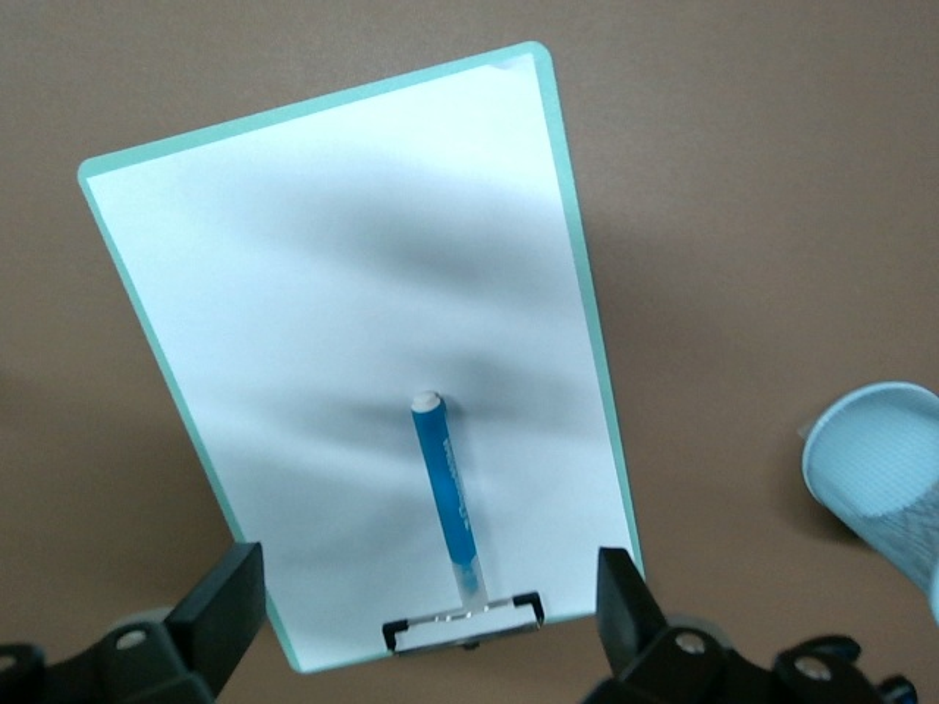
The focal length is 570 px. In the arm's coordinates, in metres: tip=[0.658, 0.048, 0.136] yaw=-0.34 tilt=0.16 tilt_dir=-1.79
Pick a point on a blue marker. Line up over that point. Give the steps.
Blue marker: at (429, 409)
Spot straight below the gripper: (443, 402)
Offset right in the image ≈ -0.007 m
Offset up in the image ≈ -0.002 m
Image right, in the arm's axes = (cos(yaw), sin(yaw)) = (cos(-0.34), sin(-0.34)) = (0.943, -0.333)
Image up, in the arm's axes = (-sin(yaw), cos(yaw)) = (0.333, 0.943)
Move = offset right × image right + offset up × image up = -0.007 × (0.943, -0.333) + (-0.002) × (0.333, 0.943) = (-0.007, 0.000) m
Target = tip + move = (0.658, 0.048) + (-0.007, 0.000) = (0.651, 0.048) m
Distance to move = √((-0.007)² + 0.000²) = 0.007 m
Lined up already (within 0.02 m)? 0.007 < 0.02, so yes
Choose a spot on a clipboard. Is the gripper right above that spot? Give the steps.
Clipboard: at (338, 255)
Spot straight below the gripper: (443, 402)
Offset right in the image ≈ -0.048 m
Offset up in the image ≈ 0.074 m
Image right, in the arm's axes = (cos(yaw), sin(yaw)) = (cos(-0.34), sin(-0.34)) = (0.943, -0.333)
Image up, in the arm's axes = (-sin(yaw), cos(yaw)) = (0.333, 0.943)
Move = offset right × image right + offset up × image up = -0.048 × (0.943, -0.333) + 0.074 × (0.333, 0.943) = (-0.021, 0.086) m
Target = tip + move = (0.658, 0.048) + (-0.021, 0.086) = (0.637, 0.134) m
Distance to move = √((-0.021)² + 0.086²) = 0.089 m
Lined up (within 0.02 m)? 0.089 ≥ 0.02, so no
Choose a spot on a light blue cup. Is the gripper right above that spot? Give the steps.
Light blue cup: at (872, 446)
Spot straight below the gripper: (443, 402)
Offset right in the image ≈ 0.226 m
Offset up in the image ≈ -0.028 m
Image right, in the arm's axes = (cos(yaw), sin(yaw)) = (cos(-0.34), sin(-0.34)) = (0.943, -0.333)
Image up, in the arm's axes = (-sin(yaw), cos(yaw)) = (0.333, 0.943)
Move = offset right × image right + offset up × image up = 0.226 × (0.943, -0.333) + (-0.028) × (0.333, 0.943) = (0.204, -0.102) m
Target = tip + move = (0.658, 0.048) + (0.204, -0.102) = (0.862, -0.054) m
Distance to move = √(0.204² + (-0.102)²) = 0.228 m
Lined up (within 0.02 m)? 0.228 ≥ 0.02, so no
